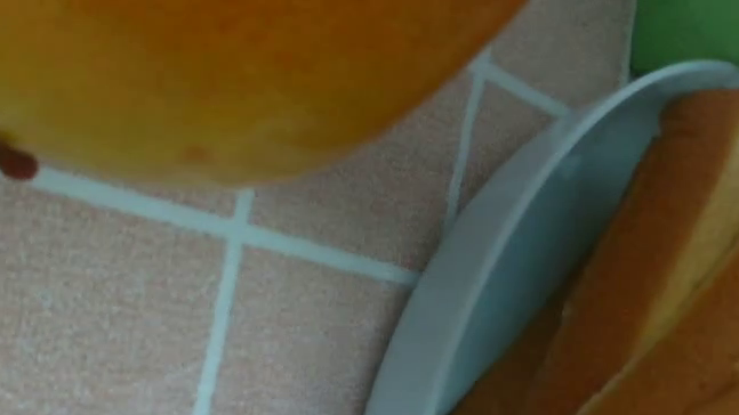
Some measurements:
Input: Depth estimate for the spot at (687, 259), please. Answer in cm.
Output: About 16.5 cm.
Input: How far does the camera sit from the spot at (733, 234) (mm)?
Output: About 171 mm.
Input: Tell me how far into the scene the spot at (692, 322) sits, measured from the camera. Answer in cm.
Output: About 15.7 cm.
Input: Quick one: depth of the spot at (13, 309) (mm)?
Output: About 115 mm.
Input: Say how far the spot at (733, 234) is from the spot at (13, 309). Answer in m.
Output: About 0.114 m.
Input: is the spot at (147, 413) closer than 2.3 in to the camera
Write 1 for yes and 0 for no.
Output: 0
